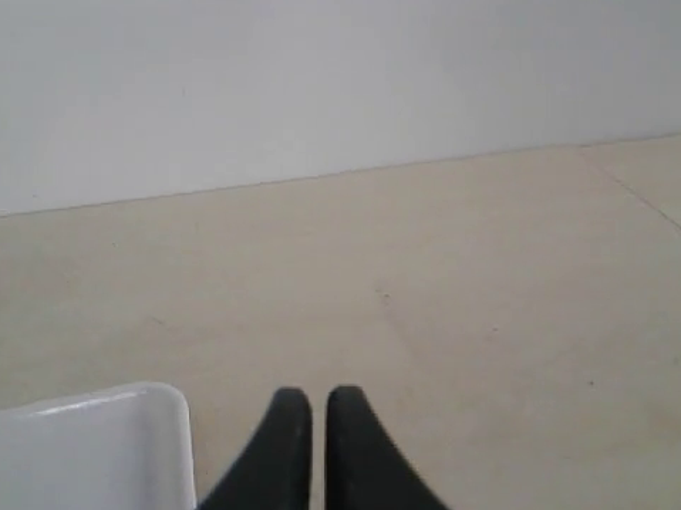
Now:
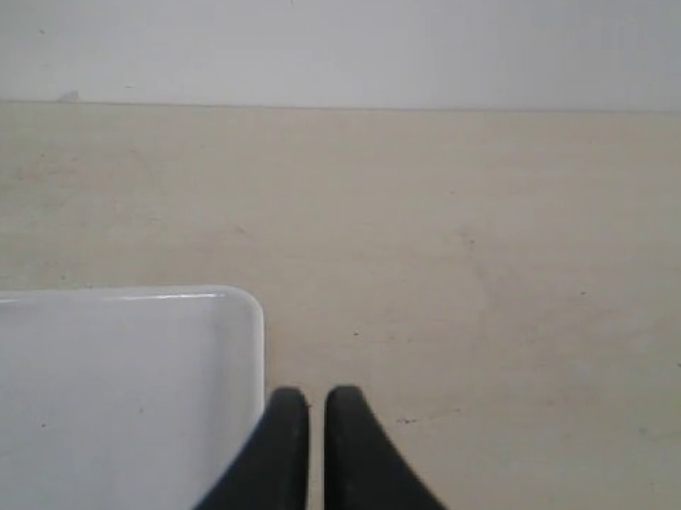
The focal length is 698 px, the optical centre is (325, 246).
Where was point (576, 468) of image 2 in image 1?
[506, 504]
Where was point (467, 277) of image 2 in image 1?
[384, 332]
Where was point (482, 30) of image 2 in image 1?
[369, 95]
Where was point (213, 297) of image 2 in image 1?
[135, 395]
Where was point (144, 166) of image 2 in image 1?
[56, 273]
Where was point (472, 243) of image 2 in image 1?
[386, 298]
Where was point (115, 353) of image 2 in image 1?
[38, 471]
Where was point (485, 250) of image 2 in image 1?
[399, 303]
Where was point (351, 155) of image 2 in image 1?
[263, 230]
